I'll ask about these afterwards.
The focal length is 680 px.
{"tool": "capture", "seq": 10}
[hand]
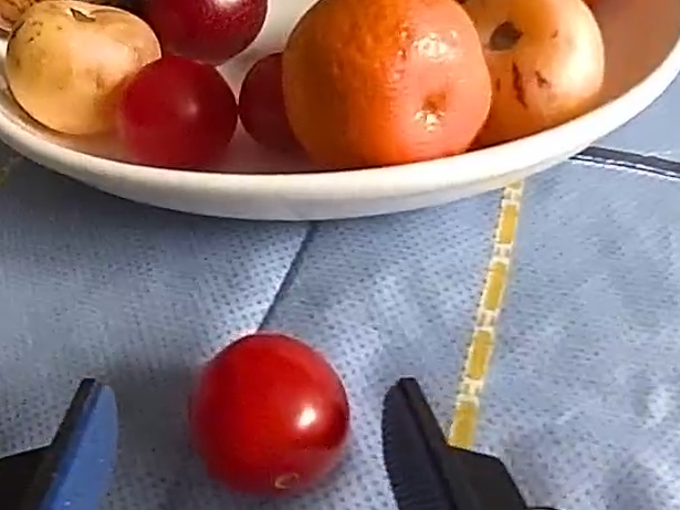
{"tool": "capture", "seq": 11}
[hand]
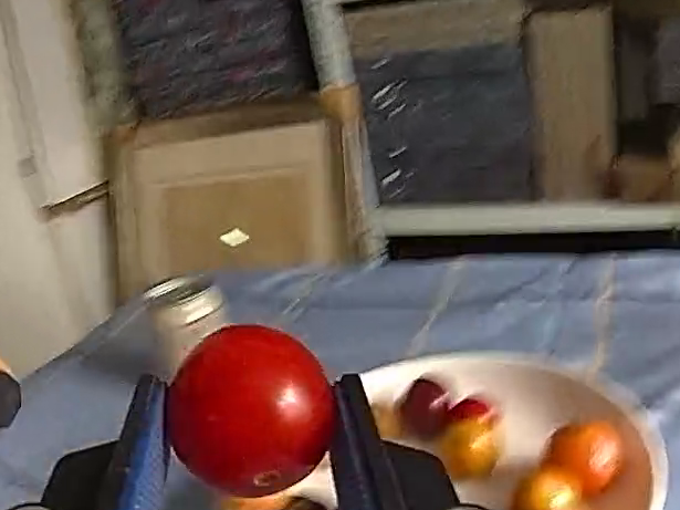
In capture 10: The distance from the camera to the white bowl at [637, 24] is 18.3 centimetres.
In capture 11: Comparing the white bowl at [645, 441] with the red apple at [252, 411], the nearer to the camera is the red apple.
